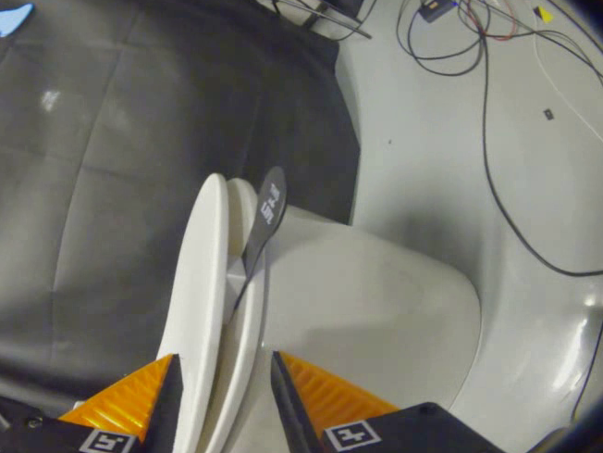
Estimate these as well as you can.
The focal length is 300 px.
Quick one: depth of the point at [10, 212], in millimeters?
377 mm
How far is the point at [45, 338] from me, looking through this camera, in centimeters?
42.5 cm
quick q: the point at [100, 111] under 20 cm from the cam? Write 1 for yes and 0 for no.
0
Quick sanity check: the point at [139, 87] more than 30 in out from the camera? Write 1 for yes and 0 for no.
0
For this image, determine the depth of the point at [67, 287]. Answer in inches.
17.5 in
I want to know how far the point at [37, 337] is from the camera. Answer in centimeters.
41.6 cm
